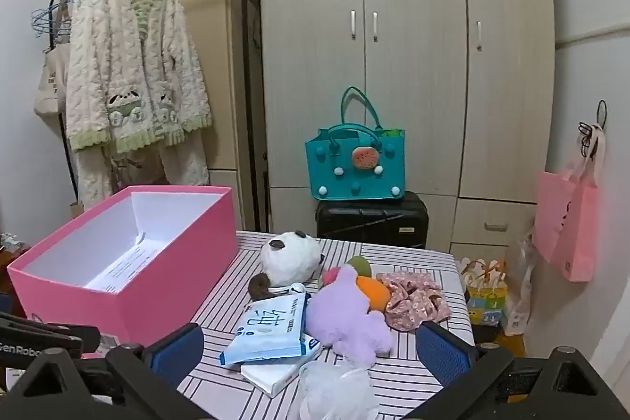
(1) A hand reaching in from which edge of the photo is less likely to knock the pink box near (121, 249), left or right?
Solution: right
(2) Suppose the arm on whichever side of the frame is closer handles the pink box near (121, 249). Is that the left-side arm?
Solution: yes
